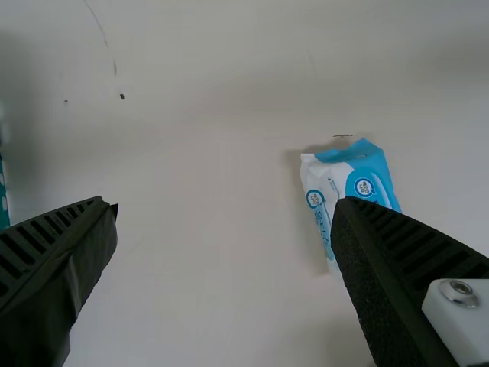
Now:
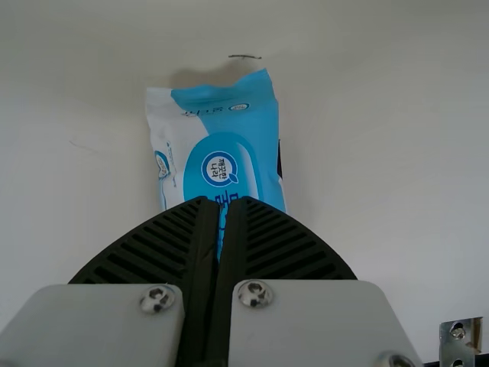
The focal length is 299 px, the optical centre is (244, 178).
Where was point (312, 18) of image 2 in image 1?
[374, 112]
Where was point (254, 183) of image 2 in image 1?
[385, 193]
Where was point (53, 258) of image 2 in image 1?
[239, 282]
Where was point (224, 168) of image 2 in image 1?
[366, 186]
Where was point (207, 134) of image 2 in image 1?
[353, 169]
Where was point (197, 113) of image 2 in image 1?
[340, 161]
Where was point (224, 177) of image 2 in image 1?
[367, 192]
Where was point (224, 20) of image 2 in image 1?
[329, 117]
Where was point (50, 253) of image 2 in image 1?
[237, 278]
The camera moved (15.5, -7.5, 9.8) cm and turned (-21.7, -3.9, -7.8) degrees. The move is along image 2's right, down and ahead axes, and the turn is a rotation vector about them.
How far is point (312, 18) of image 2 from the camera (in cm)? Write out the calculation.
In image 1: (374, 112)
Lens distortion: small
Without the rotation = (374, 112) rotated by (21.7, 3.9, 7.8) degrees = (442, -4)
Shift in x = 442 − 312 = 130 px
Pixels from centre = 442 − 244 = 198 px
Depth = (focal length × move right − pixels from centre × move ahead) / shift = (299 × 15.5 − 198 × 9.8) / 130 = (4634.5 − 1940.4) / 130 = 2694.1 / 130 = 20.7 cm
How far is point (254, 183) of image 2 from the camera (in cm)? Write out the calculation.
In image 1: (385, 193)
Lens distortion: small
Without the rotation = (385, 193) rotated by (21.7, 3.9, 7.8) degrees = (422, 98)
Shift in x = 422 − 254 = 168 px
Pixels from centre = 422 − 244 = 178 px
Depth = (focal length × move right − pixels from centre × move ahead) / shift = (299 × 15.5 − 178 × 9.8) / 168 = (4634.5 − 1744.4) / 168 = 2890.1 / 168 = 17.2 cm
